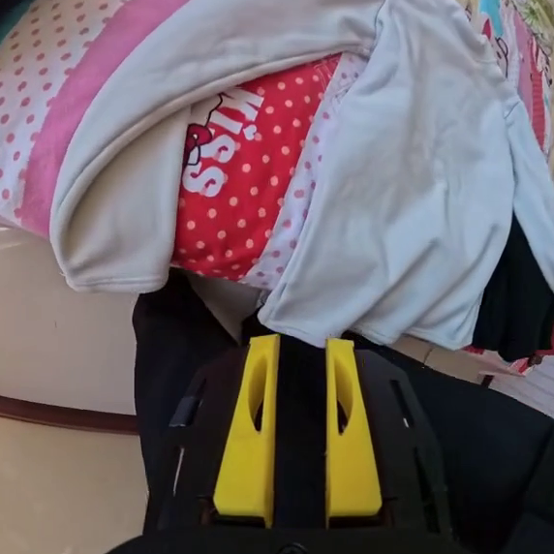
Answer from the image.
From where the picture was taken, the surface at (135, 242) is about 8.3 in away.
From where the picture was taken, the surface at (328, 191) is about 9.7 in away.
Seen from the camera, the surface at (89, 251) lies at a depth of 7.7 in.
